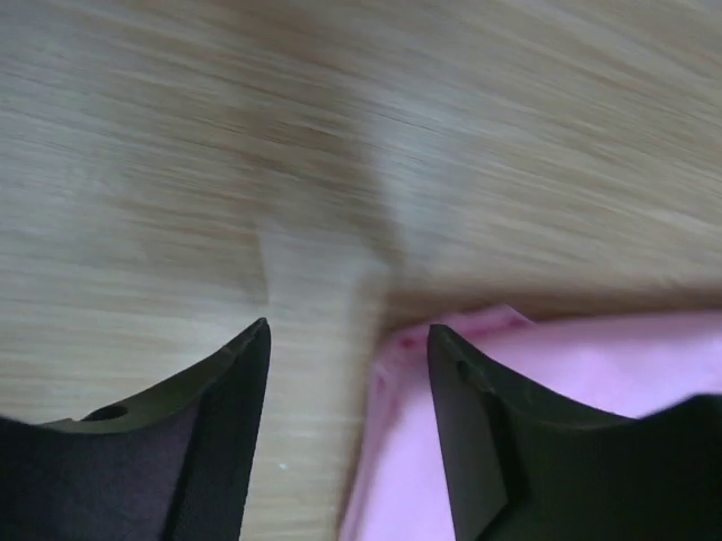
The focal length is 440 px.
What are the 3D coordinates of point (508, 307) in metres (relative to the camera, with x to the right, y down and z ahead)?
(0.062, 0.014, 0.188)

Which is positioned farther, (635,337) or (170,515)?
(635,337)

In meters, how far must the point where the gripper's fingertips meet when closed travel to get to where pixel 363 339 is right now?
0.04

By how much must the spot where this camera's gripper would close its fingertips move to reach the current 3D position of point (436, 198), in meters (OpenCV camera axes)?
(0.029, -0.043, 0.002)

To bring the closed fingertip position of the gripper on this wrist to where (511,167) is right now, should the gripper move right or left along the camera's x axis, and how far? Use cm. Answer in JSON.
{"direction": "right", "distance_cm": 5.4}

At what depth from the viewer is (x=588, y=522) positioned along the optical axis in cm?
5.5

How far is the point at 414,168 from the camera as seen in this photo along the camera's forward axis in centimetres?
14.2

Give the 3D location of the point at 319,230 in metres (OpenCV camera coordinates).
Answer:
(-0.014, -0.014, 0.148)

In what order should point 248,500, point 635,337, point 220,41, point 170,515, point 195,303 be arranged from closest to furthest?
point 170,515 < point 220,41 < point 195,303 < point 635,337 < point 248,500

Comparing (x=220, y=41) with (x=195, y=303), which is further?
(x=195, y=303)

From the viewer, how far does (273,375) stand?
0.18 metres

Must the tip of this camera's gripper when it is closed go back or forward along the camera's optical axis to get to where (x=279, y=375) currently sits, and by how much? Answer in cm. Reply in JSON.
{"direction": "forward", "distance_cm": 3.6}

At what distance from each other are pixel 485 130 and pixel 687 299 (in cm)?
15.6

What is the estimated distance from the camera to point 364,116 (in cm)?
12.9

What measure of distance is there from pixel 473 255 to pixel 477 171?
1.36 inches

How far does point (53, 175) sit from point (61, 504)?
0.10m

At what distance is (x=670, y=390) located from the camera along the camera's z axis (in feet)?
0.67

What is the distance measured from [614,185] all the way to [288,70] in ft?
0.41

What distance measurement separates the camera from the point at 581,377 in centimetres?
18.3

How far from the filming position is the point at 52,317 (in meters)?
0.14

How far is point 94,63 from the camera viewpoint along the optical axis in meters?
0.11

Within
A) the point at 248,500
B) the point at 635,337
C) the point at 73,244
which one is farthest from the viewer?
the point at 248,500

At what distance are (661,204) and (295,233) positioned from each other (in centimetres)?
14.6

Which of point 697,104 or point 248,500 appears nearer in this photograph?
point 697,104

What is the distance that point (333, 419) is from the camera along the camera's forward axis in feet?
0.69

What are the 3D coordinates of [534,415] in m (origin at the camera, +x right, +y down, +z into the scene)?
(0.027, 0.022, 0.069)

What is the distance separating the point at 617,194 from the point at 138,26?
0.17 m
